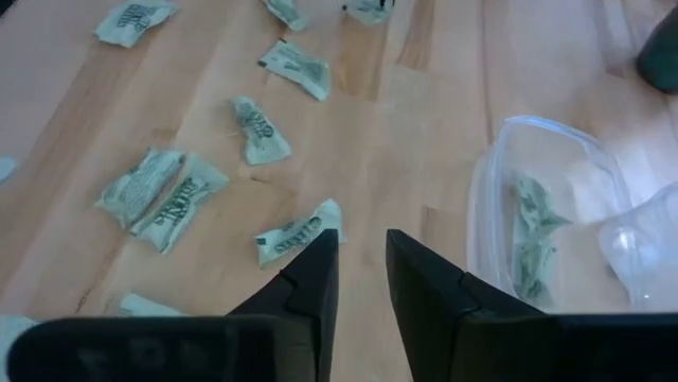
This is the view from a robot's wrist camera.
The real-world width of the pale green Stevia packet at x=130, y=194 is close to 20 mm.
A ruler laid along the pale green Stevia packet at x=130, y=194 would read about 47 mm.
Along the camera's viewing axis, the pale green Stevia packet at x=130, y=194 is 198 mm out.
